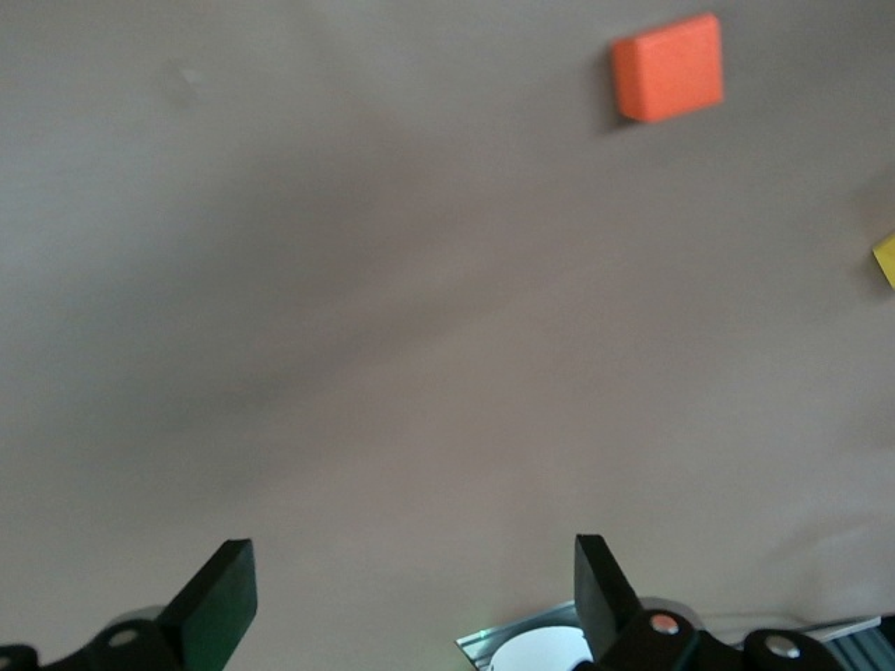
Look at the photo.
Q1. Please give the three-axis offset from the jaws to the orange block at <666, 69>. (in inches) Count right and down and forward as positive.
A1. 5.6, -8.4, 7.3

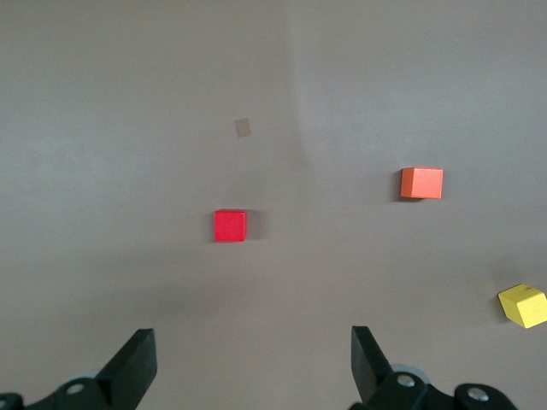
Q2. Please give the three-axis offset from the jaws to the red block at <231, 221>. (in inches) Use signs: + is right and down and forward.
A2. -2.5, -0.3, 14.7

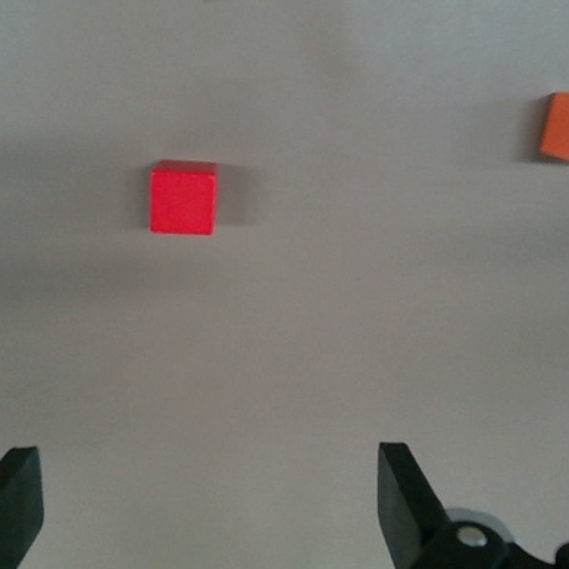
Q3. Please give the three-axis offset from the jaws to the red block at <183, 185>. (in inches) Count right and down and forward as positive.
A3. -1.6, -3.1, 10.7

